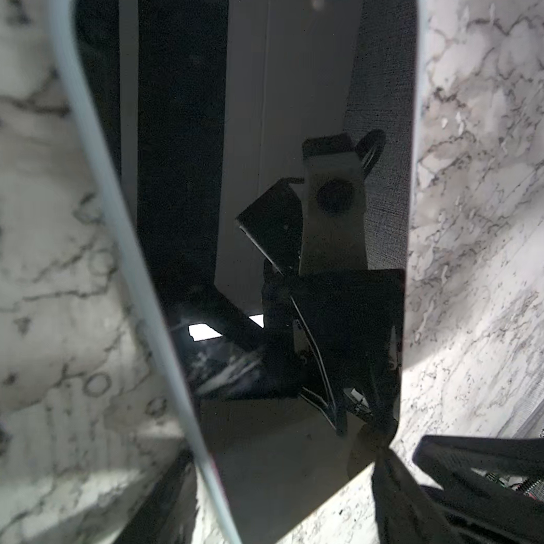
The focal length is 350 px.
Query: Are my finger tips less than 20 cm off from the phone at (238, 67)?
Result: yes
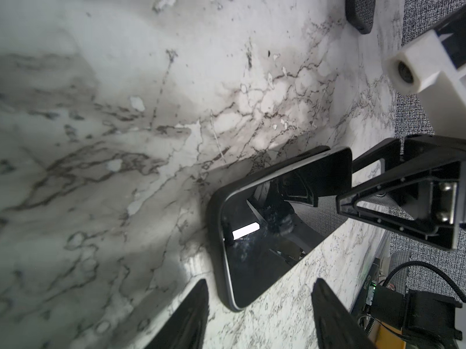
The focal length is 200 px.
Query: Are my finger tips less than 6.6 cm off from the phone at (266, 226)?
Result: yes
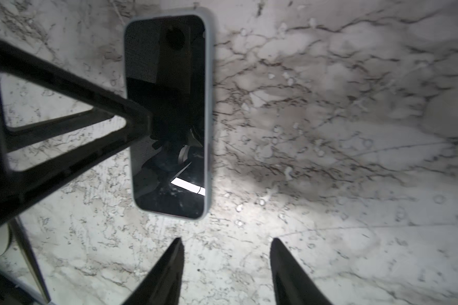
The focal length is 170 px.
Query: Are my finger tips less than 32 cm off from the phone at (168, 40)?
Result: yes
